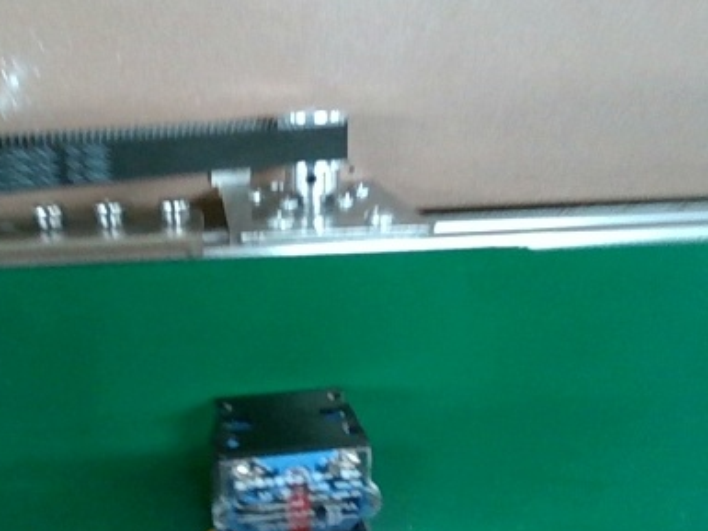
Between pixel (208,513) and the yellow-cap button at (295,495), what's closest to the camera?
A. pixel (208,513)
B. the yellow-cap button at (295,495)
B.
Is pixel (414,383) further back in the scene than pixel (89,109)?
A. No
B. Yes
A.
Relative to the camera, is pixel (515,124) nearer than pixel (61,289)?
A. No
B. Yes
A.
